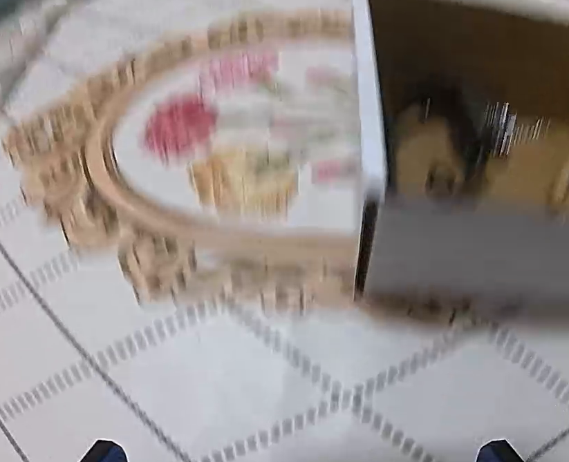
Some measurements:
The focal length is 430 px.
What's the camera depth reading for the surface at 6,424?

151 mm

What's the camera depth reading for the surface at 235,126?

219 mm

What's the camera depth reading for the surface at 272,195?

194 mm

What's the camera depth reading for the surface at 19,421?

152 mm

